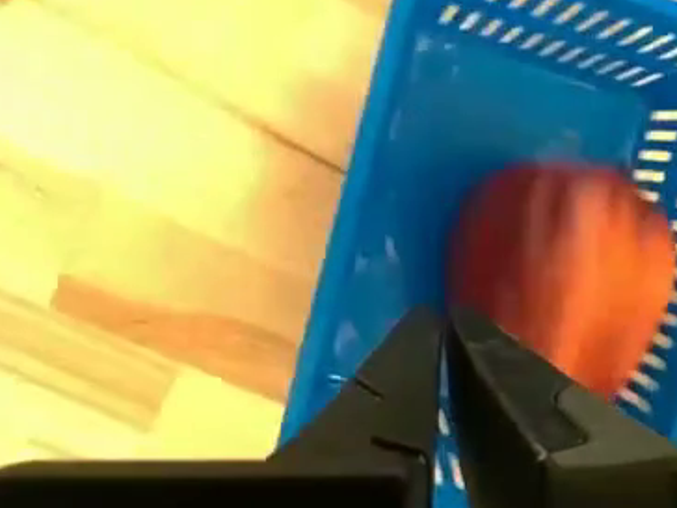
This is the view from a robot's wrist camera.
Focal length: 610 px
Input: What's the sideways correction so the jaws line up with the blue basket at (545, 62)? Give it in centimetres. Roughly is fine.
Output: 4 cm to the right
Input: If the end effector travels 5 cm straight along where it's pointed, does it stop short of the blue basket at (545, 62)? True or false?
Output: true
